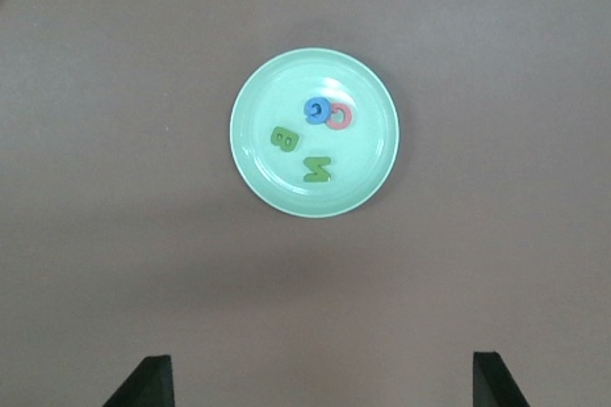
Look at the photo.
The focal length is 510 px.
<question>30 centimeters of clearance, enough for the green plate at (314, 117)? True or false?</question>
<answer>true</answer>
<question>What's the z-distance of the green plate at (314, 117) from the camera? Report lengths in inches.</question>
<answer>~24.0 inches</answer>
